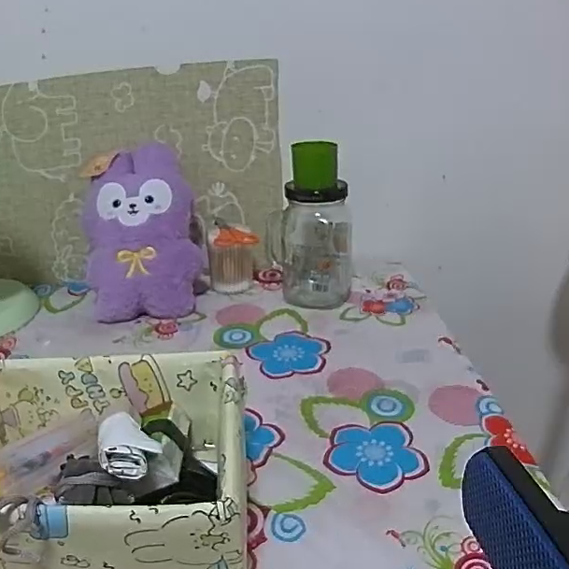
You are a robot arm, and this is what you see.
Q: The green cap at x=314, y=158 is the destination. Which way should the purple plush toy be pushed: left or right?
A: right
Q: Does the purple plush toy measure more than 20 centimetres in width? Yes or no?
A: no
